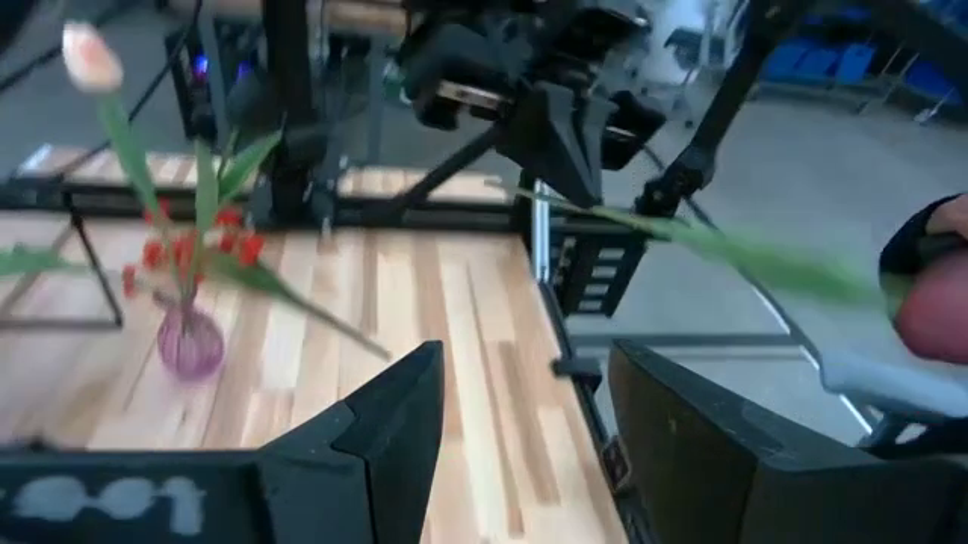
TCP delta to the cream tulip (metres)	left by 0.314, then up by 0.078, then forward by 0.308
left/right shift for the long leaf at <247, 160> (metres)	left by 0.211
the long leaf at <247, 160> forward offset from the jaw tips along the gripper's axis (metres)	0.316
